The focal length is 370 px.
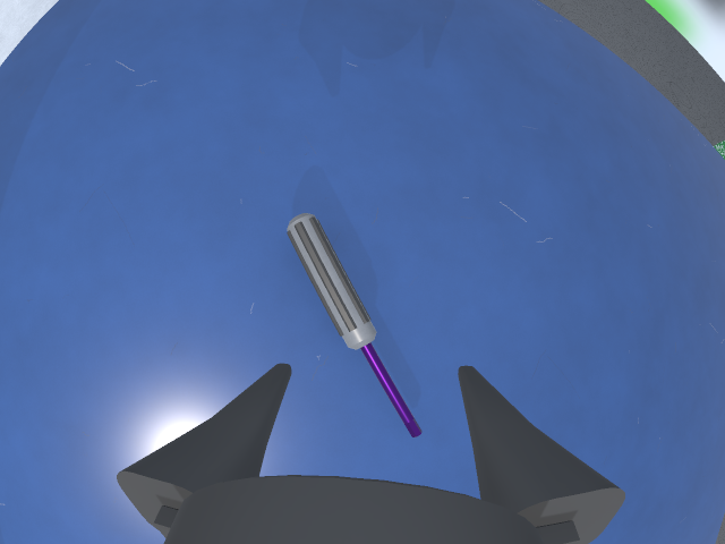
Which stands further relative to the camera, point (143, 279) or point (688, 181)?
point (688, 181)

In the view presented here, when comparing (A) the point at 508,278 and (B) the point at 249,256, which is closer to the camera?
(B) the point at 249,256

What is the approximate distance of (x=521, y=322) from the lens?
22.7cm

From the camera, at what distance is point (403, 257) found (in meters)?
0.219

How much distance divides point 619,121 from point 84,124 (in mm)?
484

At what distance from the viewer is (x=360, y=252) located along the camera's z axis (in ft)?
0.705

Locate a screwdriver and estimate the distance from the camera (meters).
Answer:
(343, 303), 0.188 meters

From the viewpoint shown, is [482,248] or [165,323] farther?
[482,248]

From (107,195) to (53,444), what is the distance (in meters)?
0.154

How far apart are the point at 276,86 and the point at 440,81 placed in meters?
0.125

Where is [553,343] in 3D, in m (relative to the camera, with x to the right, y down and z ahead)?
(0.131, 0.050, 0.228)

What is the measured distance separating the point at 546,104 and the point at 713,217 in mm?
306

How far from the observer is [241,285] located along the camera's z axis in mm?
197

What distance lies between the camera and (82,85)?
0.651ft

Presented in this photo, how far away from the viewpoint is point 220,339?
188 mm

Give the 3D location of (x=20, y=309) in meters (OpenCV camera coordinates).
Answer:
(-0.215, 0.023, 0.162)

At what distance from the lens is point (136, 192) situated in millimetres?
194

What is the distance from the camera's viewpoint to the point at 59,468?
14.8 cm
